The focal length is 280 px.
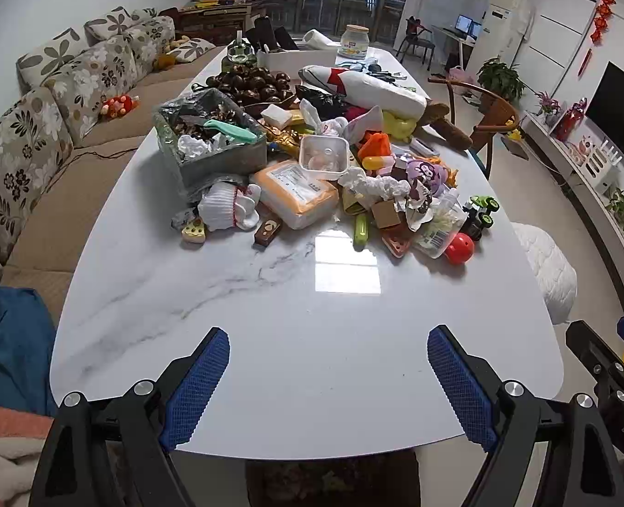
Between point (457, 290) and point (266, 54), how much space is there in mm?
733

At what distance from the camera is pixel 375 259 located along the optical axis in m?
0.394

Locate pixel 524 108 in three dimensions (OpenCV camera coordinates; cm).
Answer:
(246.3, -173.5, 230.9)

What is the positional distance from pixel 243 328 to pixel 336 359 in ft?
0.376

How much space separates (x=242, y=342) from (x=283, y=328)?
52mm

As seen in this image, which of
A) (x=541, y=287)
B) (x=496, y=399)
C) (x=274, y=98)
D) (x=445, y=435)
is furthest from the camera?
(x=541, y=287)

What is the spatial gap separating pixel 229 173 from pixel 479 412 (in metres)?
0.401

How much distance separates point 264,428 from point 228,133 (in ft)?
1.259

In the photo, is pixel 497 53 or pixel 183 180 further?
pixel 497 53

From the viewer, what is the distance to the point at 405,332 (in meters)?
0.333

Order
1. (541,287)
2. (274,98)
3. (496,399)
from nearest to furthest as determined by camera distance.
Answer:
(496,399) < (274,98) < (541,287)

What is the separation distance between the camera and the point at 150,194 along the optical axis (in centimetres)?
43.1

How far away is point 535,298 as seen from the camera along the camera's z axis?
37.8 centimetres

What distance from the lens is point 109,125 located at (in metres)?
1.195

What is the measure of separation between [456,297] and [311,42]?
30.17 inches

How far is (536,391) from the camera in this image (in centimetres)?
28.2

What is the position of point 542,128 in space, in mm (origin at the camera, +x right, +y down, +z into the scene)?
(2376, -1335, 2000)

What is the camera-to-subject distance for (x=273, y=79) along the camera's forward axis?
1.863ft

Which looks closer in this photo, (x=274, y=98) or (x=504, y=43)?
(x=274, y=98)

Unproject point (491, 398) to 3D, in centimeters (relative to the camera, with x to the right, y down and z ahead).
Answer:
(5.4, 4.4, 6.5)

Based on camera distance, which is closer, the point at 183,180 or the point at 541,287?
the point at 183,180

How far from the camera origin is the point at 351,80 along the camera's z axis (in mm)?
506

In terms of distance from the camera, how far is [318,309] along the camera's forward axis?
0.344m
